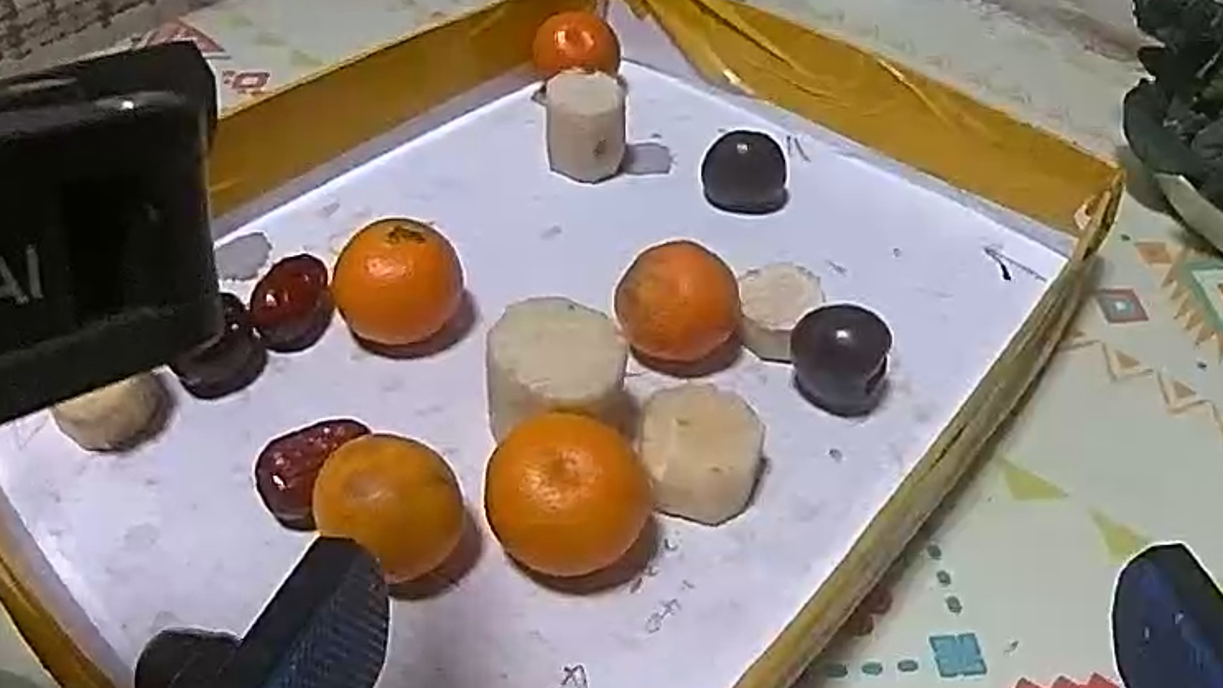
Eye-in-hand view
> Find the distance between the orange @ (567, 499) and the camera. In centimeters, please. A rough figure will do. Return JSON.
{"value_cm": 21}
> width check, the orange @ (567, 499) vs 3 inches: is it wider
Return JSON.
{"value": false}
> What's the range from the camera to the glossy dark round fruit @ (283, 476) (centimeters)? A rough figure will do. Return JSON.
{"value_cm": 21}
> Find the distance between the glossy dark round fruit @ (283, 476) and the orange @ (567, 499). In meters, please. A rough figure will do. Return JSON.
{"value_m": 0.07}
